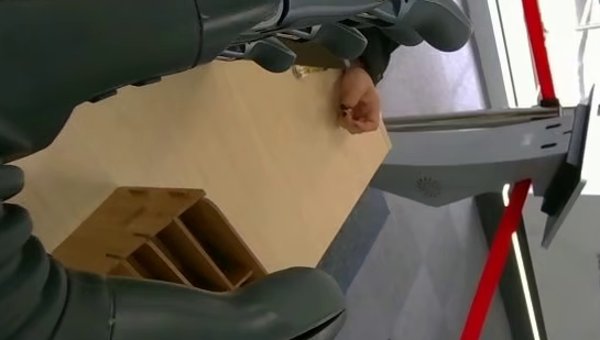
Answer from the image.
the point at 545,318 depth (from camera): 303 centimetres
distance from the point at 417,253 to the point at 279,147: 181 centimetres
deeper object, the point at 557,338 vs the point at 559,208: the point at 557,338
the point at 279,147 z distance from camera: 67 centimetres
